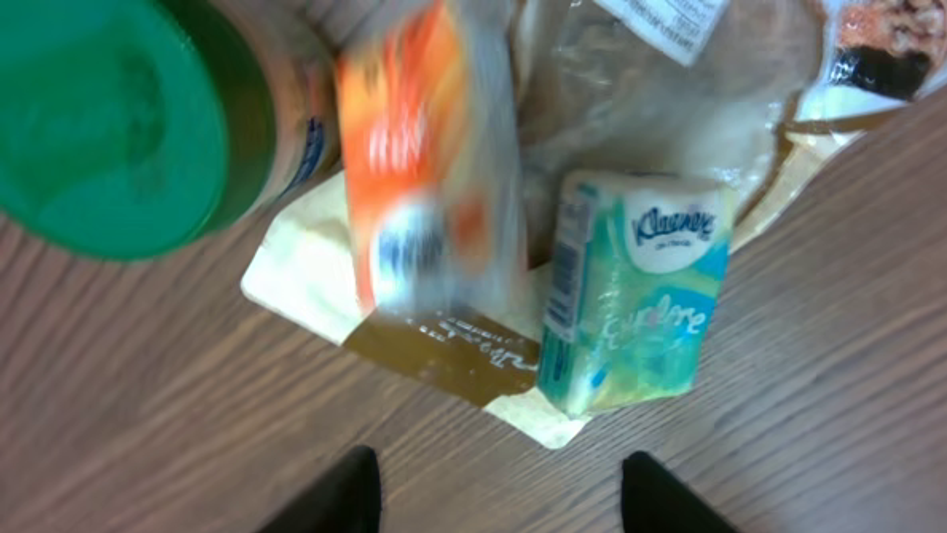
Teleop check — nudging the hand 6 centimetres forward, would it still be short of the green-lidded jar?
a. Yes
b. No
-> b
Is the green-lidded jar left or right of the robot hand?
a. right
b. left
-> b
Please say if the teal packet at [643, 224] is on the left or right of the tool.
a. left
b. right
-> b
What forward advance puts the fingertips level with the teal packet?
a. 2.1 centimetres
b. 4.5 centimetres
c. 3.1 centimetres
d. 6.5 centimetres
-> d
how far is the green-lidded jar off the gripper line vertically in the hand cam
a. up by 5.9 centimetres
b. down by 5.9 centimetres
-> a
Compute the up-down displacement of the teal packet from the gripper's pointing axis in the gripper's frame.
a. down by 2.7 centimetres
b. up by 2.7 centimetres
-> b
